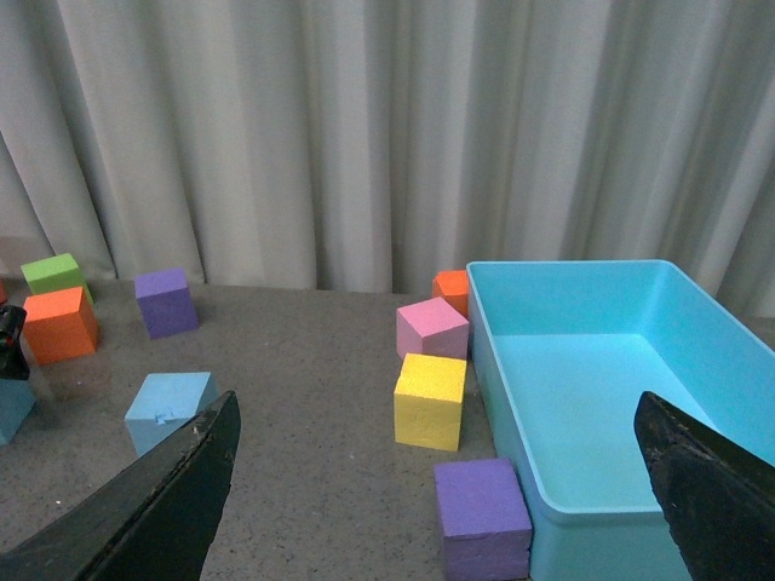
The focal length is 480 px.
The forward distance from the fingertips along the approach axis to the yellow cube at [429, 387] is 9.9 in.
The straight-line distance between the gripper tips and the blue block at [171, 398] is 14.9 in.
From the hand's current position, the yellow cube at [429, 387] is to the right.
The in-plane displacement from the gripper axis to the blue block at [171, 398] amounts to 7.8 in left and 8.5 in down.
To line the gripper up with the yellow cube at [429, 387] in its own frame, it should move 1.1 in right and 8.3 in down.
